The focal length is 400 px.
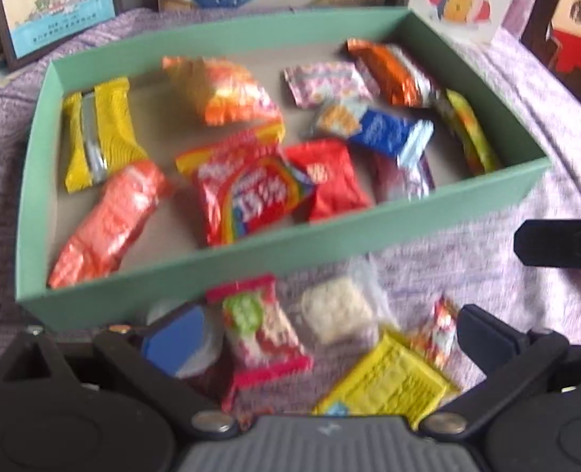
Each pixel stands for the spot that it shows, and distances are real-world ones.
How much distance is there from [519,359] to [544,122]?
1.321 feet

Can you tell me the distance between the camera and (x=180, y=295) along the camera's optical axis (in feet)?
0.753

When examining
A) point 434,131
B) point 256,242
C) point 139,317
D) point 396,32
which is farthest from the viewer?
point 396,32

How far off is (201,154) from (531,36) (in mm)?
887

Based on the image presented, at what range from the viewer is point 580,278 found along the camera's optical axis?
0.877 ft

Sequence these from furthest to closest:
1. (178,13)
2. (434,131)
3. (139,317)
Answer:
(178,13)
(434,131)
(139,317)

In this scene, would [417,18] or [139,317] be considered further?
[417,18]

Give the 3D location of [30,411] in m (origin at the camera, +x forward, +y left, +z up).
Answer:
(0.058, 0.050, -0.033)

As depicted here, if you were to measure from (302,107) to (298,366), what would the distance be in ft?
0.755

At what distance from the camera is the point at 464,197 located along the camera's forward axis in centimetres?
25.0

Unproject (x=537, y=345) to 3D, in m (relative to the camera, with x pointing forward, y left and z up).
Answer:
(0.081, -0.059, -0.028)

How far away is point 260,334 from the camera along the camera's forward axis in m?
0.214

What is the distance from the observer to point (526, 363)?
75 millimetres

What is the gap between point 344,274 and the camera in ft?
0.864

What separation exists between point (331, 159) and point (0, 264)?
26.9 centimetres

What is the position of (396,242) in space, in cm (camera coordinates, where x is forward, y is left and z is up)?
(27.3, -7.4, -0.5)

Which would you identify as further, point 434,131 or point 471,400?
point 434,131

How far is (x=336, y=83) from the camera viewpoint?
1.150 feet

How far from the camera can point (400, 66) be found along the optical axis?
0.357 meters

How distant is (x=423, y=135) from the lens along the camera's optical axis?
0.301 meters

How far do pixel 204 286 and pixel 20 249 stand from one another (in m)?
0.116

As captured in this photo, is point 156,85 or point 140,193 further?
point 156,85

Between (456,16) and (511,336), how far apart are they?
1.588 feet
